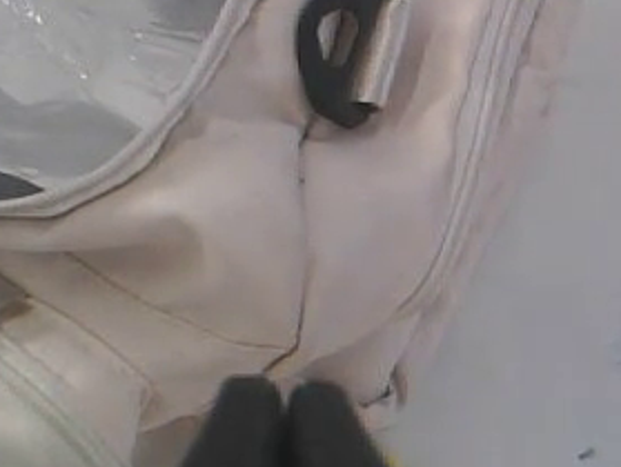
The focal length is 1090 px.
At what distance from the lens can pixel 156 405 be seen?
0.28 metres

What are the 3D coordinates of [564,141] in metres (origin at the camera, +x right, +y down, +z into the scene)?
(0.116, -0.042, 0.503)

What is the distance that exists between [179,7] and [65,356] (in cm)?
20.5

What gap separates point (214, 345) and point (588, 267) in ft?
0.79

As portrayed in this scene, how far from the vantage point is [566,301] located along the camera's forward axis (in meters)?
0.46

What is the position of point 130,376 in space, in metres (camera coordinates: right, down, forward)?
(-0.045, 0.036, 0.275)

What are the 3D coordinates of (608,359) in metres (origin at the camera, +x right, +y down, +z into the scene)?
(0.119, 0.050, 0.446)

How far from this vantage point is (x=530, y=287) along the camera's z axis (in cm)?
46.1

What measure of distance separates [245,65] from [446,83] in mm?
60

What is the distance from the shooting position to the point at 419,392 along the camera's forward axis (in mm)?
432

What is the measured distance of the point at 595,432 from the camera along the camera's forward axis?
42.9 centimetres

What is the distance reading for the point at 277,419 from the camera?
0.11 meters

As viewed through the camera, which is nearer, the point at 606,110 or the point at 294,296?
the point at 294,296

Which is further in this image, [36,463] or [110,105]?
[110,105]

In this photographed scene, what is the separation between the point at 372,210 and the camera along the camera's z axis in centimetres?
28.5

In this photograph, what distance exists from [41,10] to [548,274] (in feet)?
0.77

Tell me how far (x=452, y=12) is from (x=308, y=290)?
108 mm

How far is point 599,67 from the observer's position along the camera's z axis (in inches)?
20.78

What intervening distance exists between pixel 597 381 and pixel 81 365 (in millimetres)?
239

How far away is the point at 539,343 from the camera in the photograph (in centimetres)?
44.7
